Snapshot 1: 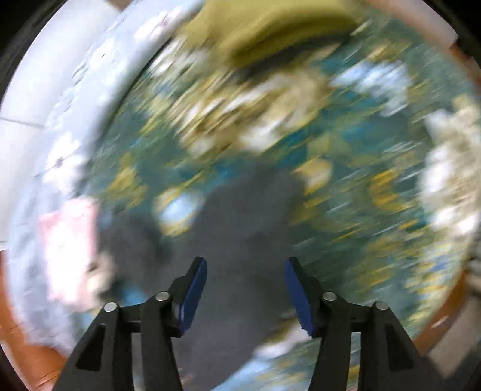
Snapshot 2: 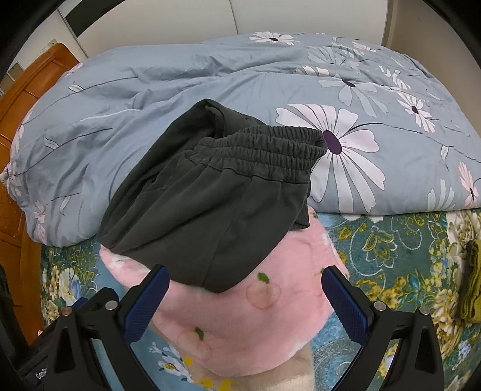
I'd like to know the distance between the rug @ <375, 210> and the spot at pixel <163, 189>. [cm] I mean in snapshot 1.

30.8 centimeters

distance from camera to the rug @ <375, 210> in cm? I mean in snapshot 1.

18.3 centimeters

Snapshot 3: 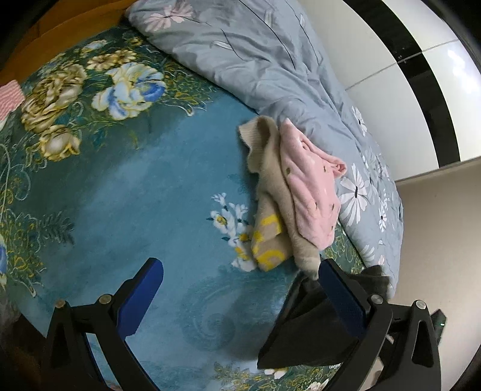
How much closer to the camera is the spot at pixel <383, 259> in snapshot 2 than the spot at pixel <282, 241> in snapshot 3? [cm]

14.8 centimeters

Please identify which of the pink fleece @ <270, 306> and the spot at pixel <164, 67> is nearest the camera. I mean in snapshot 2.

The pink fleece @ <270, 306>

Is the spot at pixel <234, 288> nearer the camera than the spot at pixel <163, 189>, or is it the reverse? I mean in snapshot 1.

The spot at pixel <234, 288>

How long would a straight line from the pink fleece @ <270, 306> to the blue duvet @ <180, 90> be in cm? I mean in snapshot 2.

52.5 centimeters

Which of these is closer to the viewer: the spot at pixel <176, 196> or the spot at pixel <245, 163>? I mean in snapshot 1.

The spot at pixel <245, 163>

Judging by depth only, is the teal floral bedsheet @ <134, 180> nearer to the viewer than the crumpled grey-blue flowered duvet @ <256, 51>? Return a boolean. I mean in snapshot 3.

True

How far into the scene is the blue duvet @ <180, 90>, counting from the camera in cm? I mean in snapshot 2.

40.4 centimeters

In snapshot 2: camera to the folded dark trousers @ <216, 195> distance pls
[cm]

20.1 centimeters

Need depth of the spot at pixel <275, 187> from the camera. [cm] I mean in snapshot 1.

22.3 centimeters

